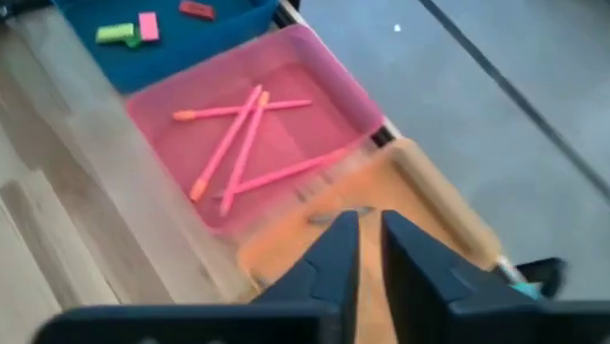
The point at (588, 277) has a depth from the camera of 1.44 meters.
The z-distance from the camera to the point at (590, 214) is 1.56 meters.
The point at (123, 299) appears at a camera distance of 0.41 meters.
